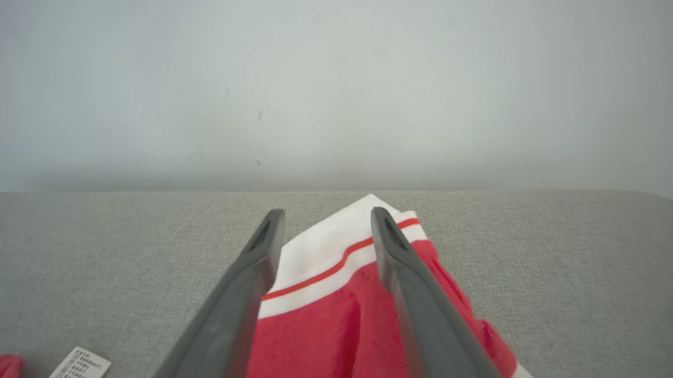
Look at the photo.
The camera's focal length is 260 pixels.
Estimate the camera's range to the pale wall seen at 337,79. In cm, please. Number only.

31.9

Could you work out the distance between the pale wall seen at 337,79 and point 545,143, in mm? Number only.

321

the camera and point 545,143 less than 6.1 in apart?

no

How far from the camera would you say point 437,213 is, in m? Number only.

0.219

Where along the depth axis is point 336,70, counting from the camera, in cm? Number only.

31.2

